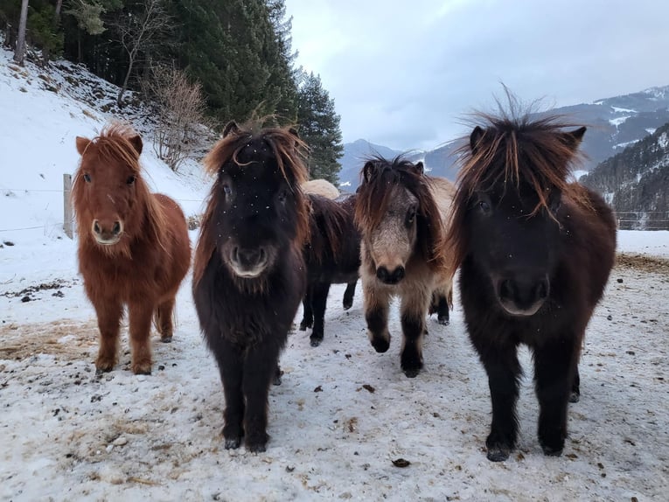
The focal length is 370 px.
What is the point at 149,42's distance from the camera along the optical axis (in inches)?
901

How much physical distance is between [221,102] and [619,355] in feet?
72.0

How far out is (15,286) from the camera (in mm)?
5903

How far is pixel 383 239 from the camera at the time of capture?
11.1 feet

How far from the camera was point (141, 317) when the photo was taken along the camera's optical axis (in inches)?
141

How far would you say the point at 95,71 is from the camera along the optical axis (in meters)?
25.1

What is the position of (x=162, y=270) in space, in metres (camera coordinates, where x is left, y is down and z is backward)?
(1.75, 0.20, -3.79)

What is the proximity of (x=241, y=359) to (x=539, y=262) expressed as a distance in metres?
2.01

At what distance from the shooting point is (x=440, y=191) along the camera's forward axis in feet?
17.6

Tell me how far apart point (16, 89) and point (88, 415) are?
1826 centimetres

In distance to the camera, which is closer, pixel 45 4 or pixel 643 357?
pixel 643 357

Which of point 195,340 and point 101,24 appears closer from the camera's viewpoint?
point 195,340

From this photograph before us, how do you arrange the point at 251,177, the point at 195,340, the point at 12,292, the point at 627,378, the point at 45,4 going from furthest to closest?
the point at 45,4 → the point at 12,292 → the point at 195,340 → the point at 627,378 → the point at 251,177

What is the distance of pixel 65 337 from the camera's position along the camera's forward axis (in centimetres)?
431

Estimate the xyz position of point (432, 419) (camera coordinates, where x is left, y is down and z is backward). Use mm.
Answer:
(-768, 1322, -2919)

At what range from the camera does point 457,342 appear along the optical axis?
4760 millimetres

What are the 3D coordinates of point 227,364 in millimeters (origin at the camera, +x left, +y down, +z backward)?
(747, 792, -2602)

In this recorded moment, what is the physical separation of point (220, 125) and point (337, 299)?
17.4 meters

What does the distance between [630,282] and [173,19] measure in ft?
89.1

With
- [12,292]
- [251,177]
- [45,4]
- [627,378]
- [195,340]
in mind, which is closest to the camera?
[251,177]

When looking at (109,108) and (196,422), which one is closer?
(196,422)

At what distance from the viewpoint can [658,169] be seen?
60.6 metres

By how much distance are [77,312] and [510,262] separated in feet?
18.3
